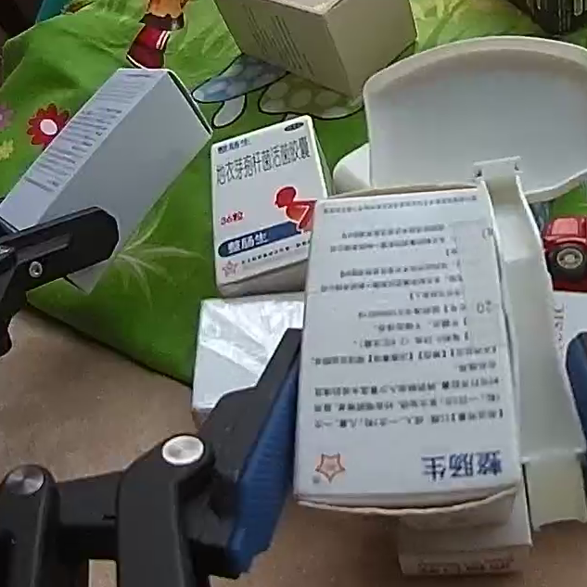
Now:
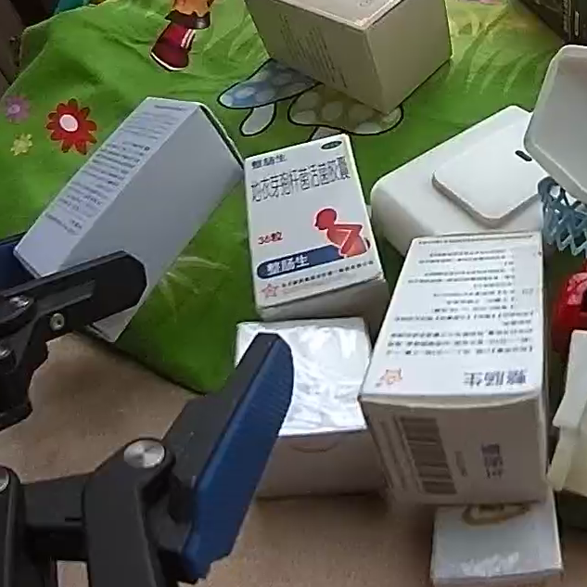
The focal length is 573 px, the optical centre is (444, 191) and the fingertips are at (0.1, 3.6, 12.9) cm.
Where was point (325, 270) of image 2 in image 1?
[283, 245]
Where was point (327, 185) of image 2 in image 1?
[288, 164]
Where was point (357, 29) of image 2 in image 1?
[317, 14]
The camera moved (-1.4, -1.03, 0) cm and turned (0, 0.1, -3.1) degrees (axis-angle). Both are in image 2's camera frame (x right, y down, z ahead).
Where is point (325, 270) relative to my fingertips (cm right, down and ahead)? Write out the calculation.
Match in image 1: (283, 245)
Lens distortion: small
Corrected for the turn = (283, 245) rotated by (0, -0.1, 3.1) degrees = (279, 236)
Disparity in x = 279 - 325 = -46 px
Pixels from centre = 279 - 444 = -165 px
Depth = (focal length × move right - pixels from centre × move ahead) / disparity = (573 × (-1.4) - (-165) × 0) / (-46) = (-802.2 - 0) / (-46) = -802.2 / (-46) = 17.4 cm
Right of the camera = (x - centre x) × depth / focal length = (325 - 444) × 17.4 / 573 = -3.6 cm
Down from the camera = (y - centre y) × depth / focal length = (270 - 191) × 17.4 / 573 = 2.4 cm
Offset = (right, down, depth) - fingertips = (-3.6, 2.4, 17.4) - (0.1, 3.6, 12.9) = (-3.7, -1.2, 4.5) cm
If I closed now, would that point be between the fingertips? no
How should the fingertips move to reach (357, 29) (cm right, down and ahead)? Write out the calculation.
Match in image 1: (317, 14)
Lens distortion: too large to triangulate
Depth ≈ 23.0 cm
Right of the camera ≈ -3.6 cm
Down from the camera ≈ -6.8 cm
Offset = (right, down, depth) - fingertips = (-3.6, -6.8, 23.0) - (0.1, 3.6, 12.9) = (-3.7, -10.4, 10.1) cm
If I closed now, would that point be between the fingertips? no
